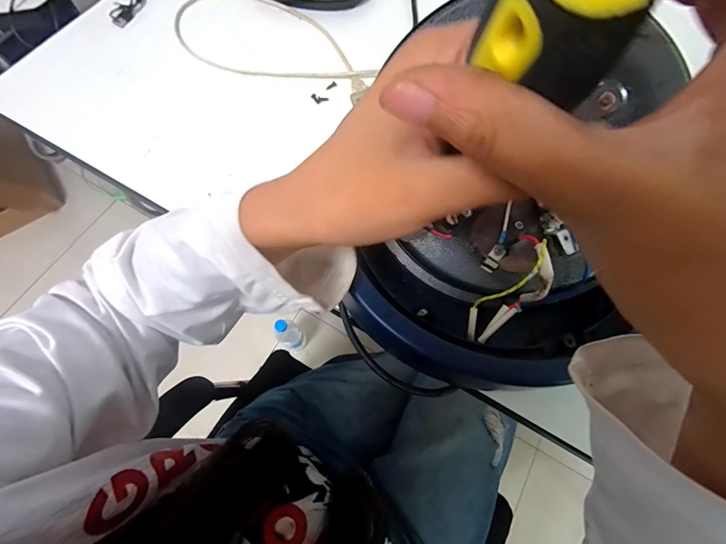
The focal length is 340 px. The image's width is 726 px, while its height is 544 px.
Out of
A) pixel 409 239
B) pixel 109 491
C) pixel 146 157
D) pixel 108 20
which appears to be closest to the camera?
pixel 109 491

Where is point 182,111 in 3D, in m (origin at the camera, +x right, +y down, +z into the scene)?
(-0.234, -0.208, 0.445)

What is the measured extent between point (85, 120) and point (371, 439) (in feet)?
1.769

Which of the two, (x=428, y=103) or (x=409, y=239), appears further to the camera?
(x=409, y=239)

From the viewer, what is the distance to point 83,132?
1.361ft

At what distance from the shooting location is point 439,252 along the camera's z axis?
0.289 metres

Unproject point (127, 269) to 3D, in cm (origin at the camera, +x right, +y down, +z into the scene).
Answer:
(-15.5, -0.2, 22.6)

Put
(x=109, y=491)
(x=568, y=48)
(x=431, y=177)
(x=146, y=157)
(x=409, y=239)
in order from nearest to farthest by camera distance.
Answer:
1. (x=568, y=48)
2. (x=431, y=177)
3. (x=109, y=491)
4. (x=409, y=239)
5. (x=146, y=157)

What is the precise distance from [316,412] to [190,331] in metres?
0.247

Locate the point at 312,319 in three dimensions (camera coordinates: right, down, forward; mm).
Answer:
(-155, 148, 1065)

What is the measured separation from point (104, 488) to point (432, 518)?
13.01 inches

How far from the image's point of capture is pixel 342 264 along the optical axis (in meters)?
0.244

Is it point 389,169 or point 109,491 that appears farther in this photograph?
point 109,491

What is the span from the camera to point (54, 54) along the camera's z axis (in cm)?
44.1

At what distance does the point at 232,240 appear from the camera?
170 mm

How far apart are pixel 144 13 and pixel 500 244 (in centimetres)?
56.7

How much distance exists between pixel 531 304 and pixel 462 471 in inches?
9.29

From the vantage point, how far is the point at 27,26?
0.494 metres

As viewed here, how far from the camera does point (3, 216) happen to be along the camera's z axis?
1.059 meters

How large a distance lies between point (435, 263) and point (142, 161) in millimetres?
352

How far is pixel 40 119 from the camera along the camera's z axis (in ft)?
1.333

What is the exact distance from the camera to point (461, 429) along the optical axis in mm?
424

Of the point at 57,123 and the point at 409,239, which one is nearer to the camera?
the point at 409,239
